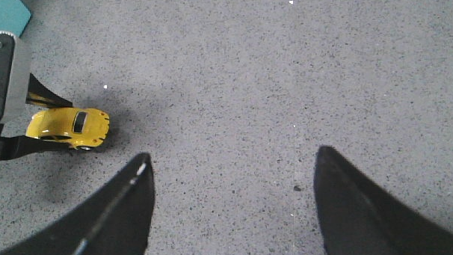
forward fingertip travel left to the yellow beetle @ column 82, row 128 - 254 mm
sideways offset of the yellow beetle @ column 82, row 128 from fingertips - 162 mm to the left
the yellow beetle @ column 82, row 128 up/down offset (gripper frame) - 119 mm down
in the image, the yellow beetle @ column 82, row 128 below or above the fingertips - above
